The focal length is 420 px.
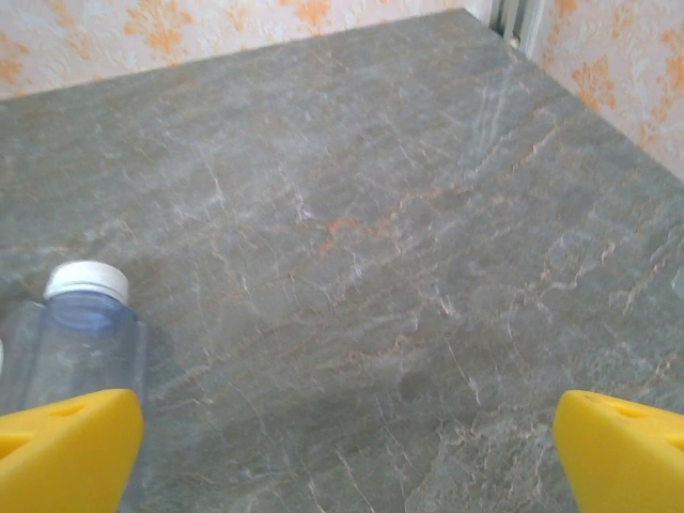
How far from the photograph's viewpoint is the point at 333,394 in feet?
0.594

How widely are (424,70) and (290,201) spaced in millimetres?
185

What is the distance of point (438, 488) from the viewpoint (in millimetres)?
155

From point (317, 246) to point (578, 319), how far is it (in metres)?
0.136

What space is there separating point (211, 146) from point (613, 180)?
0.885 feet

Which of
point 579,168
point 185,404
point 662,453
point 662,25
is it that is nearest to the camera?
point 662,453

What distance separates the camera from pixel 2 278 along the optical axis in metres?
0.239

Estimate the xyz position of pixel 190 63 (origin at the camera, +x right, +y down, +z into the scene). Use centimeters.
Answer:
(-14.9, -18.1, 39.6)

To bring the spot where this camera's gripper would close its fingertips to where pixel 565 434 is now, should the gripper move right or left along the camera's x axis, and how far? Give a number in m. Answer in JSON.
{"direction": "right", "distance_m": 0.048}

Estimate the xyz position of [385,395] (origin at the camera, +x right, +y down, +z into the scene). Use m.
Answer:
(0.017, 0.061, 0.179)

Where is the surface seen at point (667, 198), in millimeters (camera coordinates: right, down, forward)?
(186, -32, 239)

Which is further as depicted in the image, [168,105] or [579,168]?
[168,105]

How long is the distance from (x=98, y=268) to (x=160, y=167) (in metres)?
0.129

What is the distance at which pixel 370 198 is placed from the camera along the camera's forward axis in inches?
10.15

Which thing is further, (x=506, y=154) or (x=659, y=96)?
(x=659, y=96)

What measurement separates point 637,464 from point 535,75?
337mm

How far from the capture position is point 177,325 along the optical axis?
210 mm

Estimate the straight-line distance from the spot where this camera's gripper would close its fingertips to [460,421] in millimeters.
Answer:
95

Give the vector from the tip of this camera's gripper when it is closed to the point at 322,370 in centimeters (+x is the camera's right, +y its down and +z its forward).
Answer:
(-1.1, 1.8, 9.5)

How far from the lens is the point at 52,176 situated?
29.8 cm

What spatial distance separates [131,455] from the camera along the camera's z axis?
0.090m

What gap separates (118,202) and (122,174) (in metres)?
0.030

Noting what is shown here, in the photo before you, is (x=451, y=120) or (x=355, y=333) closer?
(x=355, y=333)

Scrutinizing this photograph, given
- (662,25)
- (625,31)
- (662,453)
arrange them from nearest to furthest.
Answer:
(662,453) < (662,25) < (625,31)

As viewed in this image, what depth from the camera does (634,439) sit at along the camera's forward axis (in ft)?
0.229

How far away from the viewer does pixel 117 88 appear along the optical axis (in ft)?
1.239

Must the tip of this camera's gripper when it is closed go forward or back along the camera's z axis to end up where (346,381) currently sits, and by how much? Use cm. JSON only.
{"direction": "forward", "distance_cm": 9.1}
